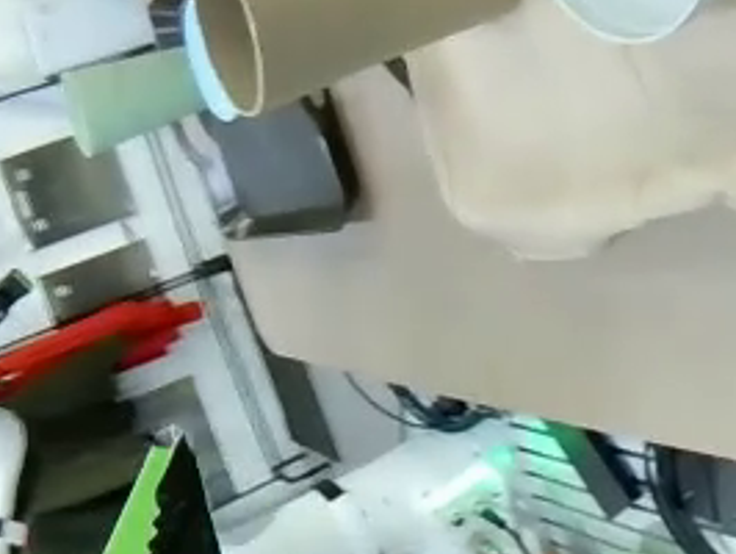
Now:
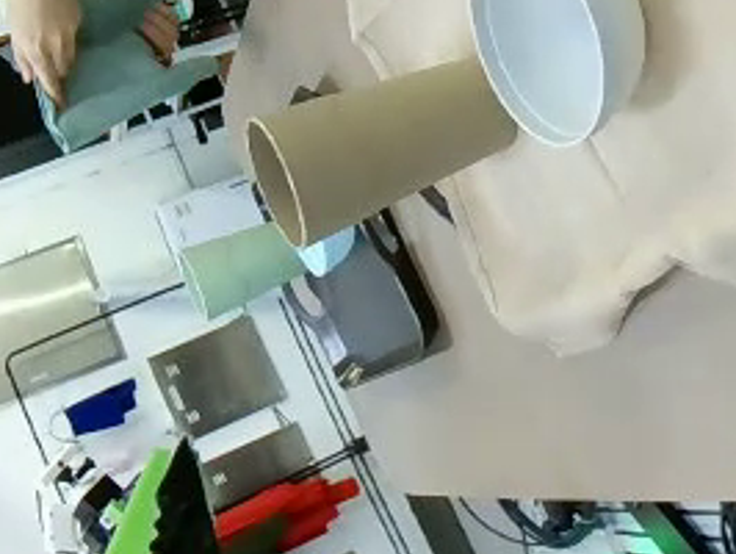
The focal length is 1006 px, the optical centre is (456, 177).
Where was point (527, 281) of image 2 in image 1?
[497, 171]
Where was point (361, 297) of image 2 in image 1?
[266, 146]
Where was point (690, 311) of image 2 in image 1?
[704, 245]
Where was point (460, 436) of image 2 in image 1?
[365, 314]
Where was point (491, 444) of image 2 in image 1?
[403, 330]
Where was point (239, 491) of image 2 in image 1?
[80, 306]
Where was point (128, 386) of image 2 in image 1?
out of view
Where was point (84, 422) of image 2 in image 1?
out of view
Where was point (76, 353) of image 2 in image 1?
out of view
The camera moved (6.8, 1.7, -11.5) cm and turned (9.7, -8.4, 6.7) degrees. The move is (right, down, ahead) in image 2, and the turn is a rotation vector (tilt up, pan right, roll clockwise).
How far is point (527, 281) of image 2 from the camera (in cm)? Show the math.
In image 1: (497, 171)
Lens distortion: small
Without the rotation = (497, 171) rotated by (-9.7, 8.4, -6.7) degrees = (657, 330)
Parallax in x = 657 - 527 = 130 px
Pixels from centre = 657 - 456 = 201 px
Depth = (focal length · move right - pixels from centre · move ahead) / parallax = (1006 · 6.8 - 201 · (-11.5)) / 130 = (6840.8 - (-2311.5)) / 130 = 9152.3 / 130 = 70.4 cm
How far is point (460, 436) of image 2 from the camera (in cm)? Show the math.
In image 1: (365, 314)
Lens distortion: small
Without the rotation = (365, 314) rotated by (-9.7, 8.4, -6.7) degrees = (540, 494)
Parallax in x = 540 - 460 = 80 px
Pixels from centre = 540 - 456 = 84 px
Depth = (focal length · move right - pixels from centre · move ahead) / parallax = (1006 · 6.8 - 84 · (-11.5)) / 80 = (6840.8 - (-966)) / 80 = 7806.8 / 80 = 97.6 cm
